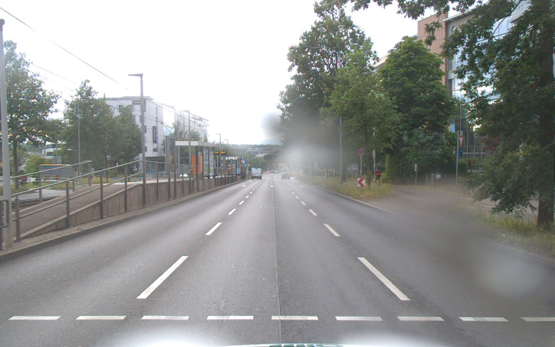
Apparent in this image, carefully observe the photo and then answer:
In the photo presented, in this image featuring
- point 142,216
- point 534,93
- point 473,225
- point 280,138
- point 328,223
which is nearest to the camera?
point 534,93

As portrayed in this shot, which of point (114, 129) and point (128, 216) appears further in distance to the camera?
point (114, 129)

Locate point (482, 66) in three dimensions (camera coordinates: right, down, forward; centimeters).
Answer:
(519, -257, 1207)

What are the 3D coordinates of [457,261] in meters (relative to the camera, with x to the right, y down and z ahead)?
(3.17, 1.56, 8.42)

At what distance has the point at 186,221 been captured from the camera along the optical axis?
48.4 feet

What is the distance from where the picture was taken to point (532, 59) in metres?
11.7

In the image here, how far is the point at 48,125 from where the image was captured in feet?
149

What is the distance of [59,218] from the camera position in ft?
38.7

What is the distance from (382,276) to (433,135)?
123 feet

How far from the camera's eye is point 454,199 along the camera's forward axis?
2683 centimetres

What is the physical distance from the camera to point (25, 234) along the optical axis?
1008cm

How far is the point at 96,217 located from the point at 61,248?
4.51 m

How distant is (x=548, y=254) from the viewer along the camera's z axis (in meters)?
8.56

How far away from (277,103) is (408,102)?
12261 millimetres

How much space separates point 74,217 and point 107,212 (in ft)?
8.11

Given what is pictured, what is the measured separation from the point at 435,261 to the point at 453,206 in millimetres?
15026

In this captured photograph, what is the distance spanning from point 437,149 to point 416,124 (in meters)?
4.54

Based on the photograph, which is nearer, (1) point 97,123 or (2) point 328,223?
(2) point 328,223

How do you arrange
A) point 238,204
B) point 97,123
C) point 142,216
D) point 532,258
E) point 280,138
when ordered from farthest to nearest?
point 280,138 → point 97,123 → point 238,204 → point 142,216 → point 532,258

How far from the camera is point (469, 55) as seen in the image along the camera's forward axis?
43.1 feet

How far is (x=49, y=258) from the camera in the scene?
8415mm

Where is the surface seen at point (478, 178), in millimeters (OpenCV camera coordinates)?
(5154, 190, 12239)

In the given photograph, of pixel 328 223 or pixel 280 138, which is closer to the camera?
pixel 328 223
